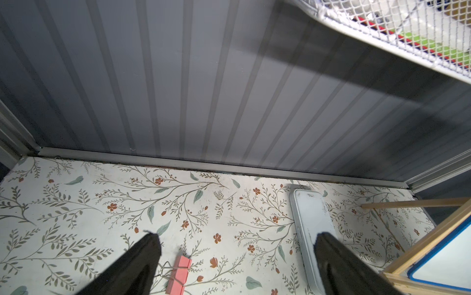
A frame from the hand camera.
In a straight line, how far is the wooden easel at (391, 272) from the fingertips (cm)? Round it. 40
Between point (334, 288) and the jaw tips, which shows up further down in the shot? point (334, 288)
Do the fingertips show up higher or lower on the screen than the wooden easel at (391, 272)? higher
